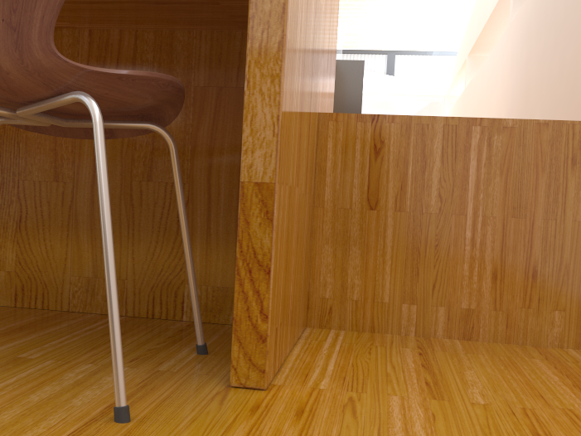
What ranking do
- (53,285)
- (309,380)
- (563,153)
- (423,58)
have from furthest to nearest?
1. (423,58)
2. (53,285)
3. (563,153)
4. (309,380)

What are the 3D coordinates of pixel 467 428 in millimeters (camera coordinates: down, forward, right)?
(239, 837, 200)

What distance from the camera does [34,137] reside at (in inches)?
57.0

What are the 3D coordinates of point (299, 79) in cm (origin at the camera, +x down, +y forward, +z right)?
(-20, 109, 1)

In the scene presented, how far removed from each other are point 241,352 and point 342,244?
514 mm

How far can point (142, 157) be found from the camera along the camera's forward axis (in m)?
1.42

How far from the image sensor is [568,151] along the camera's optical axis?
1.36 metres

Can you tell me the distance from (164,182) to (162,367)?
48 centimetres

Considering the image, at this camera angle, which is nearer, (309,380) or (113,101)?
(113,101)

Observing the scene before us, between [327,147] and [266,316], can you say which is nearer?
[266,316]

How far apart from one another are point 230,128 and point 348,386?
60cm

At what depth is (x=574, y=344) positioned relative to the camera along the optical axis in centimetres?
136

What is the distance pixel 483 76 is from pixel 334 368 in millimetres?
4138

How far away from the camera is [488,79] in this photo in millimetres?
4625

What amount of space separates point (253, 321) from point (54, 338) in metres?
0.42

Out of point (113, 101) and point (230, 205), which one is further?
point (230, 205)

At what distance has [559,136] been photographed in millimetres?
1361

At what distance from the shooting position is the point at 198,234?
1.41 m

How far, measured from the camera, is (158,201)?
1.42 metres

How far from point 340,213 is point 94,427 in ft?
2.49

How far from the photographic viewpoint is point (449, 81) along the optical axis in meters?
7.77

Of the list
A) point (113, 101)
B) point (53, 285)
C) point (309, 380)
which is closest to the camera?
point (113, 101)

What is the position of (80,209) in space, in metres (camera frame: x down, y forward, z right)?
(-0.02, 1.44, -0.42)
